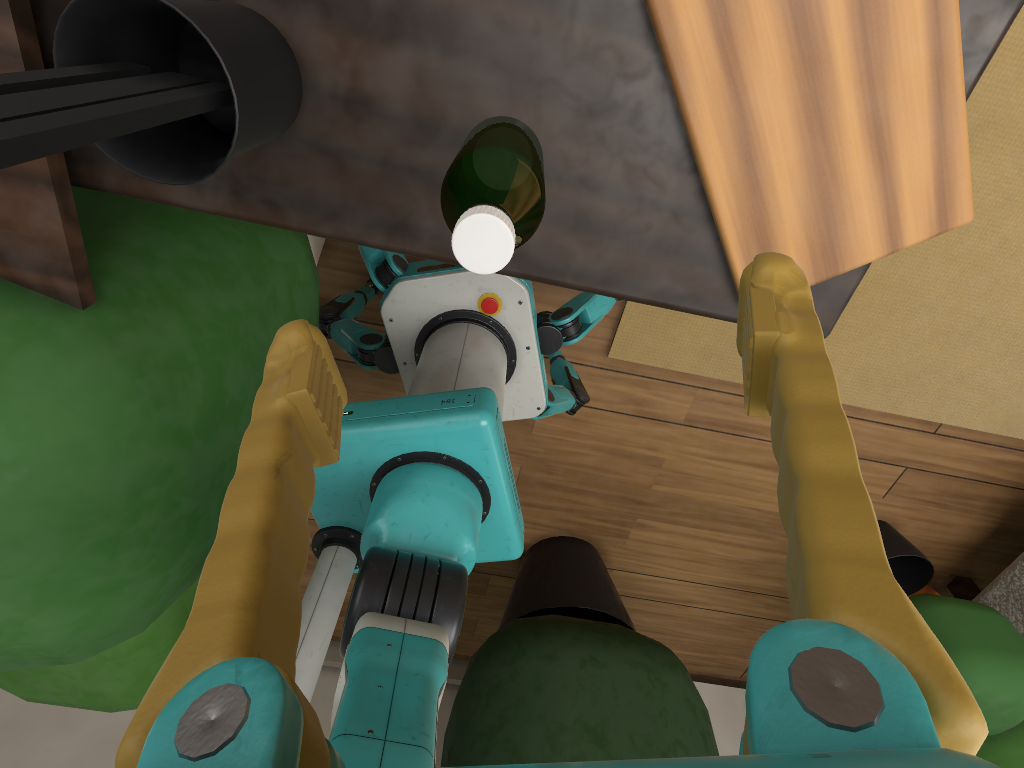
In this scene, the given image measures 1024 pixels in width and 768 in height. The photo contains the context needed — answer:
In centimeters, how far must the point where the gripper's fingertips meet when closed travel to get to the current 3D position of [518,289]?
88.6

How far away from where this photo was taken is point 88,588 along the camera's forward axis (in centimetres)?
56.0

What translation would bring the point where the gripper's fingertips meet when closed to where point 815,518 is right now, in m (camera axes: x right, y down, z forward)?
(0.042, 0.037, -0.090)

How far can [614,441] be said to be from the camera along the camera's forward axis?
5.787ft

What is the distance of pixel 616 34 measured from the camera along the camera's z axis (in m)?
0.430

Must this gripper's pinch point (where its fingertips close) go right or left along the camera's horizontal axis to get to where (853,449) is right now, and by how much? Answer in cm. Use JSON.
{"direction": "right", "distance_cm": 5.4}

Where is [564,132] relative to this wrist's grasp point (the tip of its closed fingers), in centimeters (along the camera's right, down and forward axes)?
(3.9, -19.5, 29.3)

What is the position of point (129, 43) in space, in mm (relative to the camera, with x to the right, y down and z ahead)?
(-264, -235, 385)

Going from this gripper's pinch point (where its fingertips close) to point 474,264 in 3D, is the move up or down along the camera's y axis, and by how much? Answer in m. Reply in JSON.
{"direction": "up", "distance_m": 0.049}

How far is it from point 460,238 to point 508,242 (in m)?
0.026

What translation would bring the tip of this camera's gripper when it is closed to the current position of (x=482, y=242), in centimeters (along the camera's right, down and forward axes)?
(-2.1, -5.9, 12.1)

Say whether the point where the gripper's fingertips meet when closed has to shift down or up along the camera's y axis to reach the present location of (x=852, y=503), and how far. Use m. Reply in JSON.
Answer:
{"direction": "down", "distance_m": 0.035}

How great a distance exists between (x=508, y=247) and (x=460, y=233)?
26 millimetres

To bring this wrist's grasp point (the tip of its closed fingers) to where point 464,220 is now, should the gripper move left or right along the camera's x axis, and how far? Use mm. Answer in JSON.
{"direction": "left", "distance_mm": 30}

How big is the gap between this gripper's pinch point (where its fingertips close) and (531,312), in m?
0.909

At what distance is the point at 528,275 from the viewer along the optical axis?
1.771ft

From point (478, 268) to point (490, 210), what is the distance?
31 mm

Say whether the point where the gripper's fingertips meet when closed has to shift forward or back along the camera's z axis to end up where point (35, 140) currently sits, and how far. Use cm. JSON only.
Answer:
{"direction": "forward", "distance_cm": 5.3}

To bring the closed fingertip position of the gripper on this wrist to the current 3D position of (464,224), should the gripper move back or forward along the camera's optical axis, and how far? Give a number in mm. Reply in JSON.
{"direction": "forward", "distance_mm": 116}

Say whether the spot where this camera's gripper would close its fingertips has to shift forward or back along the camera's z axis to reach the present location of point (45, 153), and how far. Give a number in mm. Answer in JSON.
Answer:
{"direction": "forward", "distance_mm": 59}
